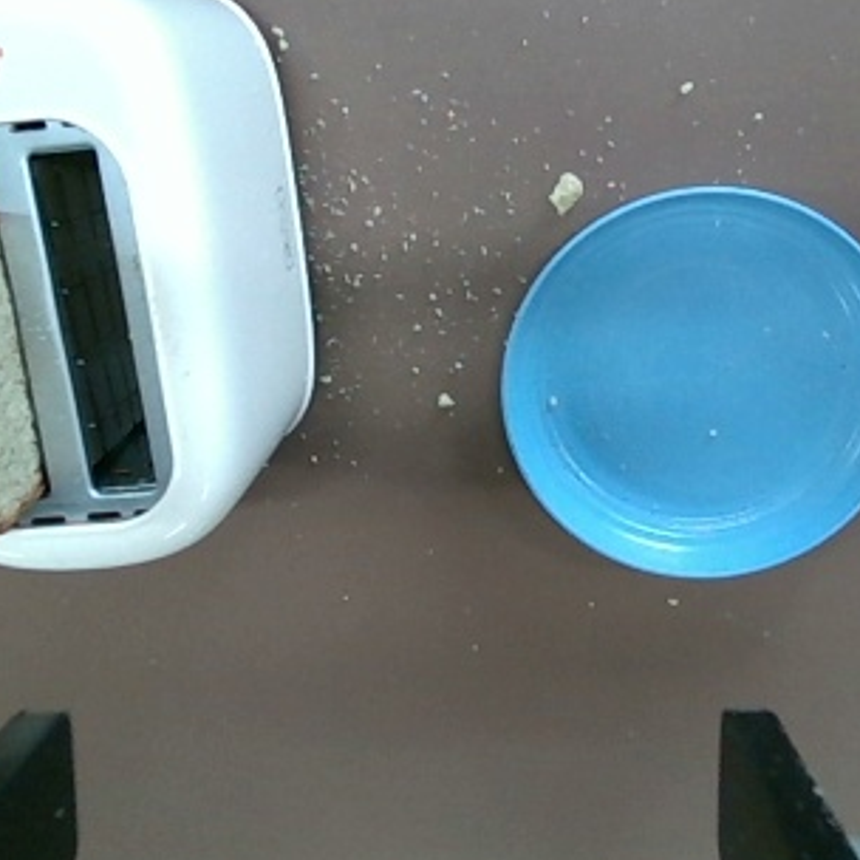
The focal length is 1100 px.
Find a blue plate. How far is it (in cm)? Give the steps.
Location: (708, 357)
Edges: (707, 188), (707, 575)
Size in pixels = 575 - 188 = 387 px
Actual size ≈ 19.6 cm
Distance = focal length · actual size / size in pixels = 1100 · 19.6 / 387 = 55.7 cm
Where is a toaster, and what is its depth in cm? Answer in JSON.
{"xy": [100, 97], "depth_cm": 37.3}
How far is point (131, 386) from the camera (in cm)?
45.7
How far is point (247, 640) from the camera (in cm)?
60.4
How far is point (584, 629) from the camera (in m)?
0.59
